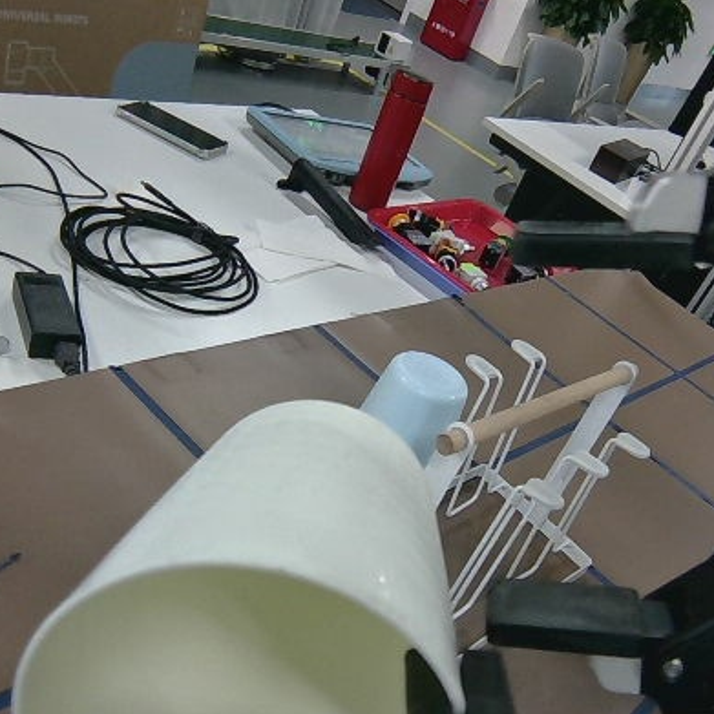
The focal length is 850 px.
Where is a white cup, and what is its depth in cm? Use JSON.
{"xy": [232, 645], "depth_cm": 18.8}
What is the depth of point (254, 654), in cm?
18.8
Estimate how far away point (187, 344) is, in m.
0.906
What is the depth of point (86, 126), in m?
1.233
